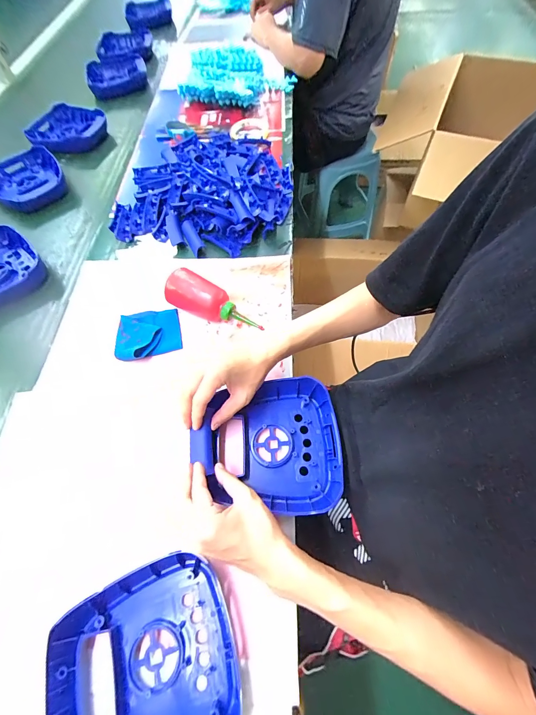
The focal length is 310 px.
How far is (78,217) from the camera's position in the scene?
2.224 ft

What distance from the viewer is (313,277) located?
3.995 feet

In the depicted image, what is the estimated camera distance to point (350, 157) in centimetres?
127.7

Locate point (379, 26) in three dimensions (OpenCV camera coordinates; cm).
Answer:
(36.1, -107.1, 98.9)

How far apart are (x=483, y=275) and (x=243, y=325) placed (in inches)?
13.93

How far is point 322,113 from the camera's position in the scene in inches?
40.63

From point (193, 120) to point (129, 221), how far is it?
419 mm

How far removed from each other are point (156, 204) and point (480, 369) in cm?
63.0

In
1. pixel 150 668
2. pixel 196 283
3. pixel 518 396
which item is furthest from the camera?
pixel 196 283

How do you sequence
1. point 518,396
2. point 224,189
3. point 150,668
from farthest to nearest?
point 224,189
point 150,668
point 518,396

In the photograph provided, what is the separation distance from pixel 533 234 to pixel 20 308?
2.406ft

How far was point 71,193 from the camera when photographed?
698 mm

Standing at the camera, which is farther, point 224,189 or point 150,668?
point 224,189

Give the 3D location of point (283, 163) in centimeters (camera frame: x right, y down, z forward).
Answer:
(3.5, -45.1, 71.2)

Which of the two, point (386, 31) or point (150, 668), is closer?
point (150, 668)

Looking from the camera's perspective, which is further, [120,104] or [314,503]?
[120,104]

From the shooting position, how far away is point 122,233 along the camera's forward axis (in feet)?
2.01

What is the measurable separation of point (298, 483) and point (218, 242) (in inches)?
17.65

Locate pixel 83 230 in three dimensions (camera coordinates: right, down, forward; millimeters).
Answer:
(-399, -275, 662)

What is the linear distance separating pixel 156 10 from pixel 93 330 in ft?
4.06

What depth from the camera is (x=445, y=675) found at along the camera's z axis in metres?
0.25

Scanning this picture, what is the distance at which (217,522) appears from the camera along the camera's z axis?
29.4cm

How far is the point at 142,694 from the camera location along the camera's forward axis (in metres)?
0.30
